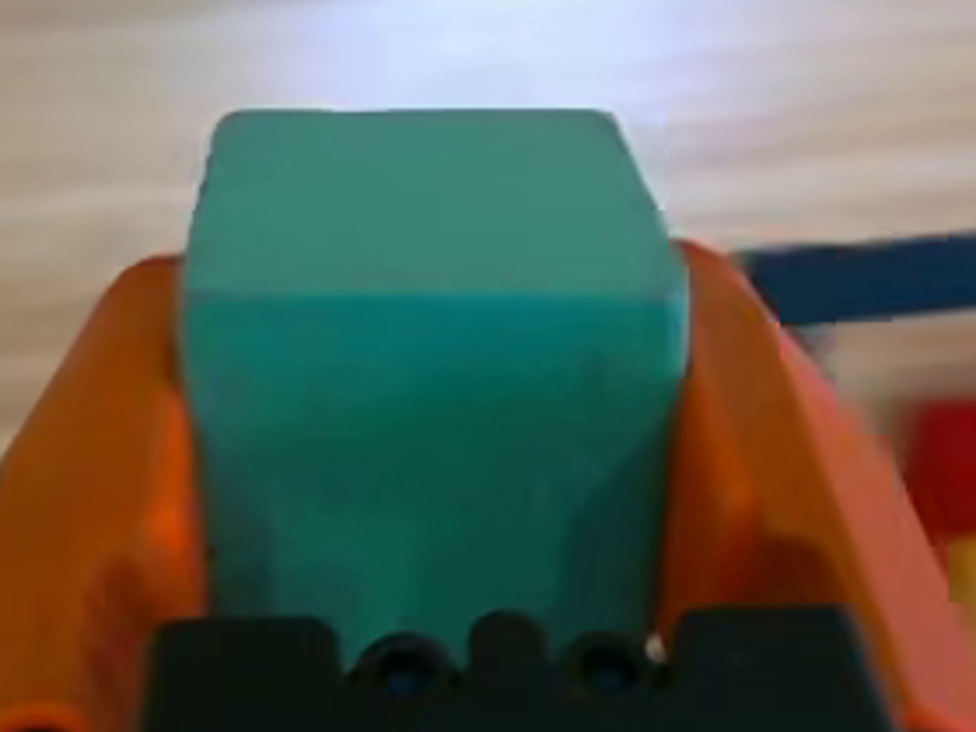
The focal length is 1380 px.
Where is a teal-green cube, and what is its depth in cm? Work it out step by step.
Location: (439, 299)
Endpoints: (187, 385), (676, 385)
Span in the image = 676 - 187 = 489 px
Physical span ≈ 4.0 cm
Distance = focal length · physical span / span in the image = 1380 · 4.0 / 489 = 11.3 cm
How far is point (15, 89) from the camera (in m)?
0.274
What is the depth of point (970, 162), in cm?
28.6
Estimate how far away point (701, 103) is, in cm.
27.9
